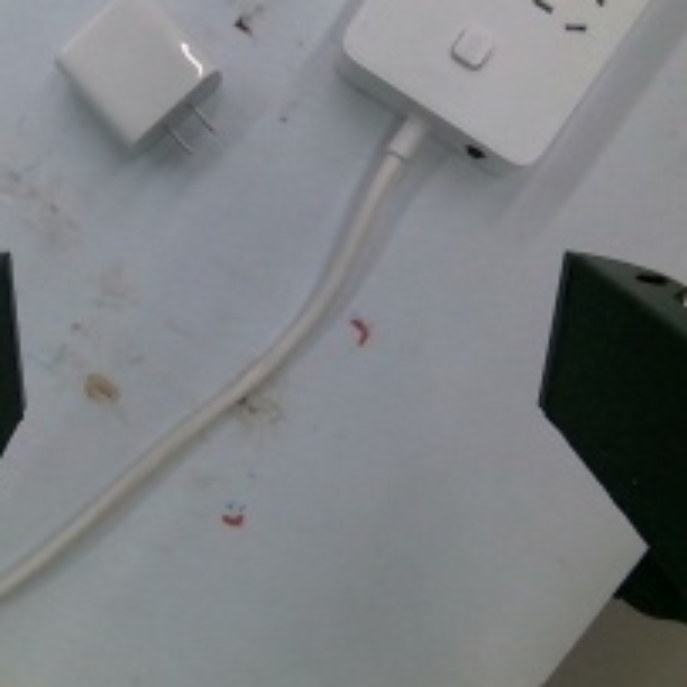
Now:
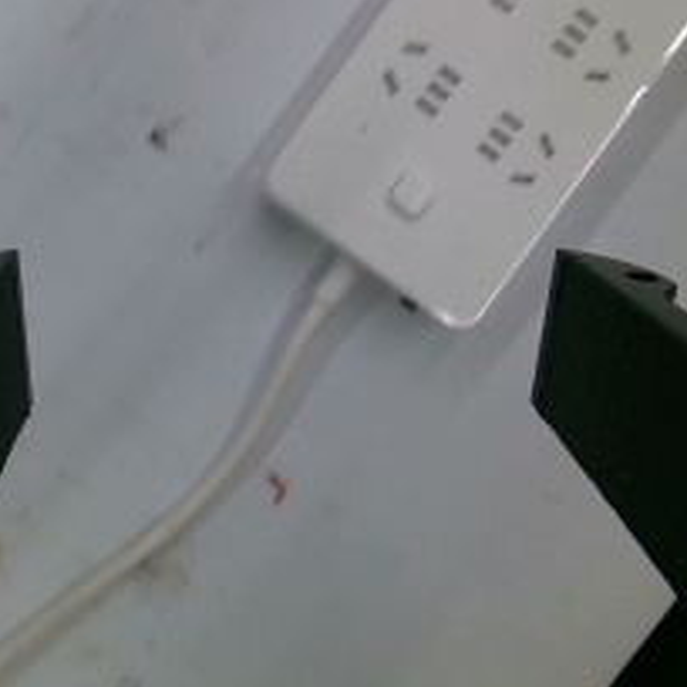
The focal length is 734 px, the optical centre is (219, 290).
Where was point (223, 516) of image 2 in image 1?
[314, 357]
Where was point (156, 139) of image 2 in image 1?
[242, 26]
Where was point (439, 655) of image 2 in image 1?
[516, 478]
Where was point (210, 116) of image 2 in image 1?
[288, 2]
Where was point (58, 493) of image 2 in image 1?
[167, 341]
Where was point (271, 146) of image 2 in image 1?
[344, 25]
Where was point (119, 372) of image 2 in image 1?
[216, 232]
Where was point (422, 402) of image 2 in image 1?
[492, 248]
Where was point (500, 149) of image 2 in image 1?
[553, 2]
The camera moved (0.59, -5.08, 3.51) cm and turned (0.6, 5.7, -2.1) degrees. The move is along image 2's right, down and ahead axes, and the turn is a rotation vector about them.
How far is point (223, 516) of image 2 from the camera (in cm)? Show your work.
Match in image 1: (314, 357)
Lens distortion: small
With the camera's turn undone = (314, 357) rotated by (-0.6, -5.7, 2.1) degrees = (238, 366)
Parallax in y = 366 - 516 = -150 px
Pixels from centre = 366 - 290 = 76 px
Depth = (focal length · move down - pixels from centre · move ahead) / parallax = (734 · (-5.08) - 76 · 3.51) / (-150) = (-3728.72 - 266.76) / (-150) = -3995.48 / (-150) = 26.6 cm
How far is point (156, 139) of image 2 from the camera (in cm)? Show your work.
Match in image 1: (242, 26)
Lens distortion: small
With the camera's turn undone = (242, 26) rotated by (-0.6, -5.7, 2.1) degrees = (178, 34)
Parallax in y = 34 - 139 = -105 px
Pixels from centre = 34 - 290 = -256 px
Depth = (focal length · move down - pixels from centre · move ahead) / parallax = (734 · (-5.08) - (-256) · 3.51) / (-105) = (-3728.72 - (-898.56)) / (-105) = -2830.16 / (-105) = 27.0 cm
